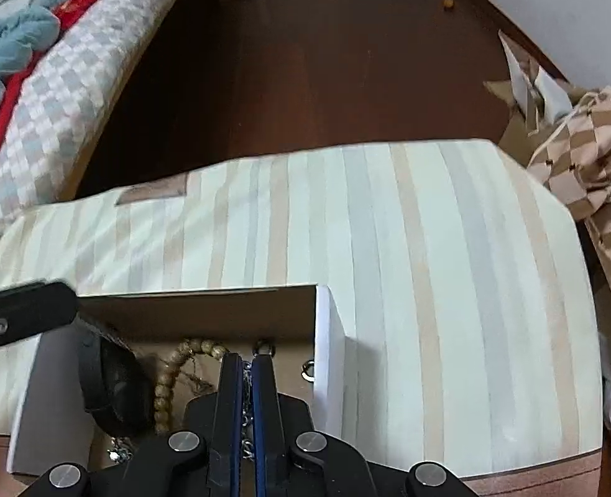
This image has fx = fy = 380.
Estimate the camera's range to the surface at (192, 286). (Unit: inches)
roughly 10.7 inches
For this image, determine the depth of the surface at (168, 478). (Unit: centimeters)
roughly 6.1 centimeters
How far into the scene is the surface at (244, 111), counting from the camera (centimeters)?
roughly 112.7 centimeters
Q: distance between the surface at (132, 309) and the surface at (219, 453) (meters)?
roughly 0.157 meters
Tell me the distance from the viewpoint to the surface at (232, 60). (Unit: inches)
roughly 52.4 inches
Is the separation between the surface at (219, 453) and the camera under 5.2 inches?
yep
